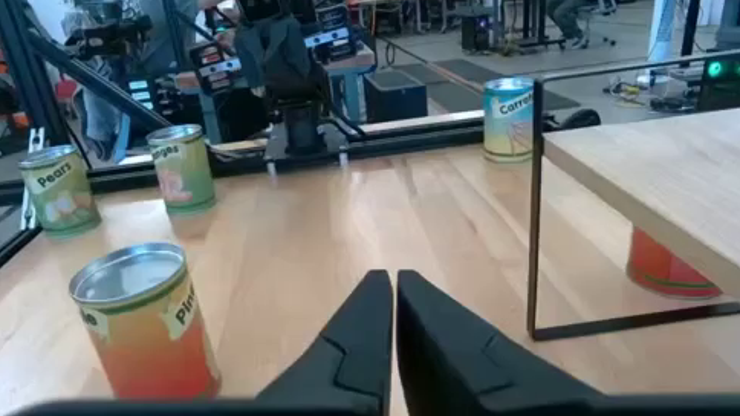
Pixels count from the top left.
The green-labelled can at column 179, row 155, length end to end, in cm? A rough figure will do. 11 cm
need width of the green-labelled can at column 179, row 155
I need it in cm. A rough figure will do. 6 cm
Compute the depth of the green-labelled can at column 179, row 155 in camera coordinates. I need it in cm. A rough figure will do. 61 cm
